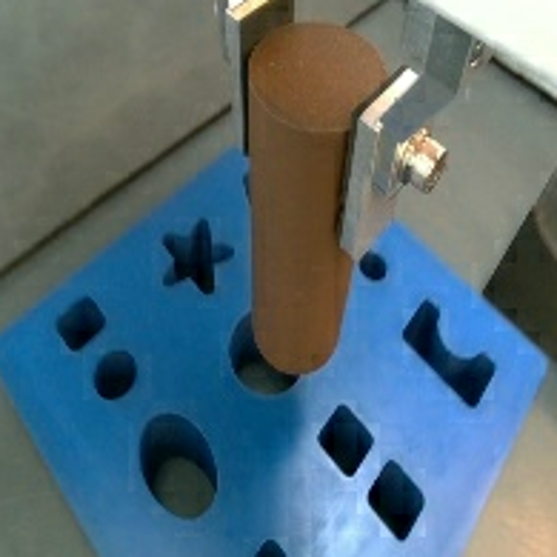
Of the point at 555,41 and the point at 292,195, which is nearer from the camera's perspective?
the point at 555,41

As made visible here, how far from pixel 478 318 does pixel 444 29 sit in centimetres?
20.7

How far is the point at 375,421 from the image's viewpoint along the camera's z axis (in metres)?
0.240

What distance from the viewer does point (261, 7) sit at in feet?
0.433

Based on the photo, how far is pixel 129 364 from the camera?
0.250m

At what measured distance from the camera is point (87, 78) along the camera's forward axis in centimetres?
33.9

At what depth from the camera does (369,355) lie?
10.14 inches

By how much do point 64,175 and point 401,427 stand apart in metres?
0.272

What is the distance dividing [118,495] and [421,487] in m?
0.148

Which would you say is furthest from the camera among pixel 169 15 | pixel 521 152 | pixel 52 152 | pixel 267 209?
pixel 521 152

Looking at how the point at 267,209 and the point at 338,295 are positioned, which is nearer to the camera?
the point at 267,209

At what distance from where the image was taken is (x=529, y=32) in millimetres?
66

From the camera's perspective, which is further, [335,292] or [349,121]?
[335,292]

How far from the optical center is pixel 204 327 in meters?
0.256

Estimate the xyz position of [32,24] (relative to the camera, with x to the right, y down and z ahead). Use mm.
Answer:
(-176, -136, 315)

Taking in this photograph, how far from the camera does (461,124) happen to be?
446 millimetres

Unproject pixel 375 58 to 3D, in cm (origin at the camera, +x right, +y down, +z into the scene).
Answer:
(2.9, -4.9, 13.2)

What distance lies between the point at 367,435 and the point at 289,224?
0.133 metres

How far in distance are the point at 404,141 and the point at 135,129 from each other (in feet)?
0.984

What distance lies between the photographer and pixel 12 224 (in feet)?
1.033

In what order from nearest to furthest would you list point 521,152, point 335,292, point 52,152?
point 335,292
point 52,152
point 521,152

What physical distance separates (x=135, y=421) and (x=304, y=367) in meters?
0.095

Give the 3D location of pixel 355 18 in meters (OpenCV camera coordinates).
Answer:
(0.089, -0.226, 0.512)
